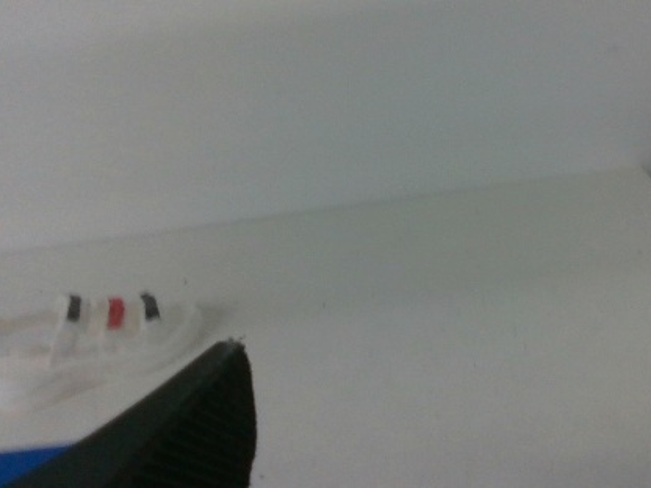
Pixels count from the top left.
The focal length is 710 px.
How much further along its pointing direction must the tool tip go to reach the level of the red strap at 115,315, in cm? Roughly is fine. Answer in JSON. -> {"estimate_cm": 31}
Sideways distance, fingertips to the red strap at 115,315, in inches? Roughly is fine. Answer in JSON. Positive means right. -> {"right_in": -8}
